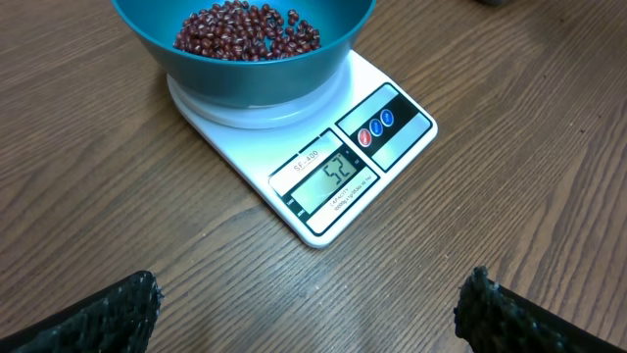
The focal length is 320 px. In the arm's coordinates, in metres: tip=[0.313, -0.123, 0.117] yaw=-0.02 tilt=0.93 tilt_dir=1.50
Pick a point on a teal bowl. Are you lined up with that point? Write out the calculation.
Teal bowl: at (238, 83)
Where the gripper would land if lowered straight down: (299, 317)
Gap right in the picture ≈ -0.041 m
Gap up in the picture ≈ 0.117 m
Picture right, in the arm's axes = (cos(yaw), sin(yaw)) = (cos(-0.02), sin(-0.02)) = (1.000, -0.020)
Picture up, in the arm's axes = (-sin(yaw), cos(yaw)) = (0.020, 1.000)
Move = gap right × picture right + gap up × picture up = -0.041 × (1.000, -0.020) + 0.117 × (0.020, 1.000) = (-0.039, 0.118) m
Target = tip + move = (0.313, -0.123) + (-0.039, 0.118) = (0.274, -0.005) m
Length of the move = √((-0.039)² + 0.118²) = 0.124 m
Lined up (within 0.02 m)? 0.124 ≥ 0.02, so no
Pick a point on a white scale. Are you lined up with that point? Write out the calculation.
White scale: at (320, 148)
Where the gripper would land if lowered straight down: (299, 317)
Gap right in the picture ≈ 0.012 m
Gap up in the picture ≈ 0.115 m
Picture right, in the arm's axes = (cos(yaw), sin(yaw)) = (cos(-0.02), sin(-0.02)) = (1.000, -0.020)
Picture up, in the arm's axes = (-sin(yaw), cos(yaw)) = (0.020, 1.000)
Move = gap right × picture right + gap up × picture up = 0.012 × (1.000, -0.020) + 0.115 × (0.020, 1.000) = (0.014, 0.115) m
Target = tip + move = (0.313, -0.123) + (0.014, 0.115) = (0.327, -0.008) m
Length of the move = √(0.014² + 0.115²) = 0.116 m
Lined up (within 0.02 m)? 0.116 ≥ 0.02, so no
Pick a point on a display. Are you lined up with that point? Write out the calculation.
Display: at (334, 173)
Where the gripper would land if lowered straight down: (299, 317)
Gap right in the picture ≈ 0.022 m
Gap up in the picture ≈ 0.096 m
Picture right, in the arm's axes = (cos(yaw), sin(yaw)) = (cos(-0.02), sin(-0.02)) = (1.000, -0.020)
Picture up, in the arm's axes = (-sin(yaw), cos(yaw)) = (0.020, 1.000)
Move = gap right × picture right + gap up × picture up = 0.022 × (1.000, -0.020) + 0.096 × (0.020, 1.000) = (0.024, 0.096) m
Target = tip + move = (0.313, -0.123) + (0.024, 0.096) = (0.337, -0.027) m
Length of the move = √(0.024² + 0.096²) = 0.099 m
Lined up (within 0.02 m)? 0.099 ≥ 0.02, so no
